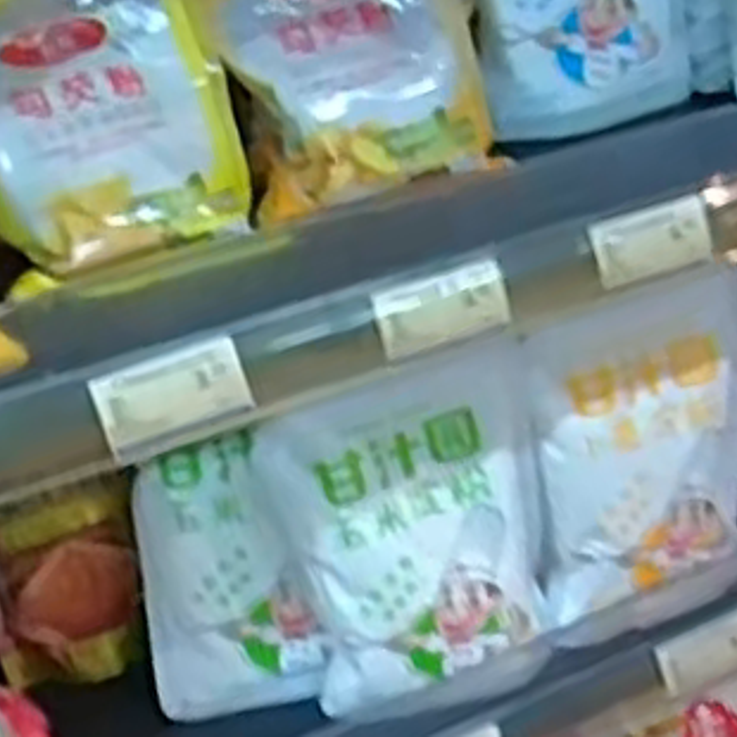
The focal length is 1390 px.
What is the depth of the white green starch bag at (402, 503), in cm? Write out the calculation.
Edge pixels: (383, 378), (468, 700)
Real size: about 18.7 cm
Apparent size = sqrt((468 - 383)^2 + (700 - 378)^2) = 333 px
Depth = focal length * real size / apparent size = 1390 * 18.7 / 333 = 78.1 cm
